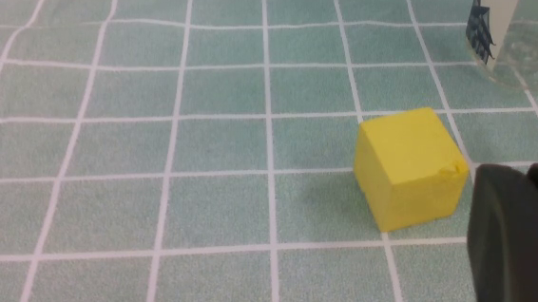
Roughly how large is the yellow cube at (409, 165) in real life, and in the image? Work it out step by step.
Physical size ≈ 4.8 cm
Endpoints: (396, 114), (425, 221)
Apparent size = sqrt((425 - 396)^2 + (221 - 114)^2) = 111 px
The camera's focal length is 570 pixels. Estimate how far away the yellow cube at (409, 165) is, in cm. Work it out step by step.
Depth = focal length * physical size / apparent size = 570 * 4.8 / 111 = 24.6 cm
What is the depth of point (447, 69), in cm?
33.0
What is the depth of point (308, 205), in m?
0.26
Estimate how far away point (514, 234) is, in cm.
8.2
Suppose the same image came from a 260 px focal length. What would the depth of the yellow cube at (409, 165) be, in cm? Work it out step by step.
Depth = focal length * physical size / apparent size = 260 * 4.8 / 111 = 11.2 cm
